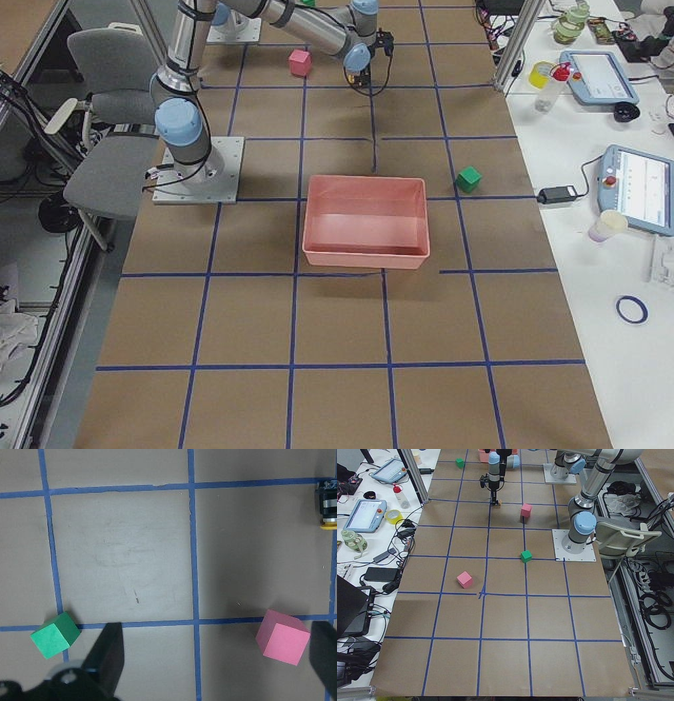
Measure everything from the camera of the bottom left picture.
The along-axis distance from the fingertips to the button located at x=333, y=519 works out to fourteen inches.
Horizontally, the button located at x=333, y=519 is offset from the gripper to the right.
